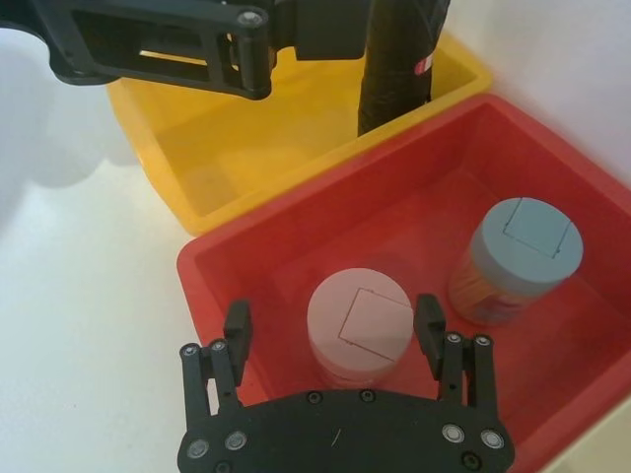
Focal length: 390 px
The camera is separated from the blue jar at (518, 251) by 18.8 cm.
The white desk at (69, 297) lies at roughly 27.9 cm from the camera.
The pink jar at (357, 330) sits 17.3 cm from the camera.
Measured point to point, the blue jar at (518, 251) and the white desk at (69, 297) are 29.4 cm apart.
The image puts the spot at pixel (530, 111) at a depth of 26.7 cm.
The spot at pixel (433, 287) has a depth from the camera of 26.5 cm.
